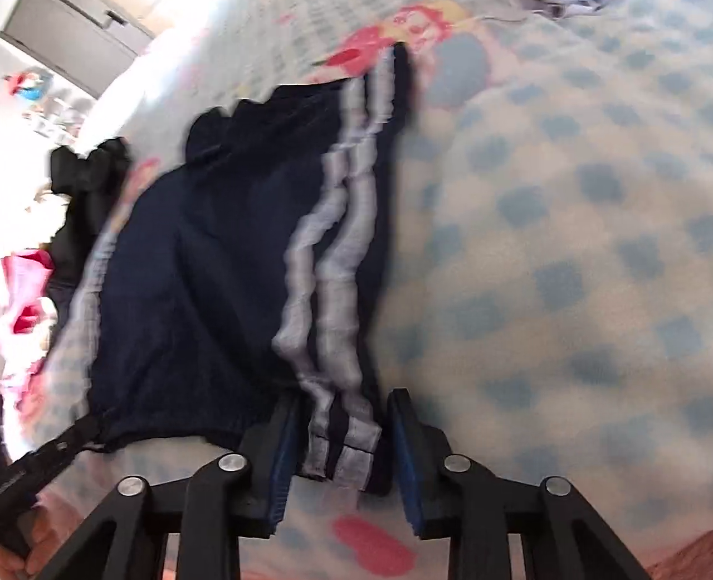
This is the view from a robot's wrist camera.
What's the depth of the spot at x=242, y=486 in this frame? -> Estimated at 67 mm.
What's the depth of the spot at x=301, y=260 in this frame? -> Estimated at 143 mm.
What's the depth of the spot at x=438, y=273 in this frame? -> Estimated at 118 mm.
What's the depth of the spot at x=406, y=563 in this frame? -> Estimated at 95 mm.
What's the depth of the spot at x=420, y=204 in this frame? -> Estimated at 132 mm.
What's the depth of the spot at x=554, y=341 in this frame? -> Estimated at 89 mm.
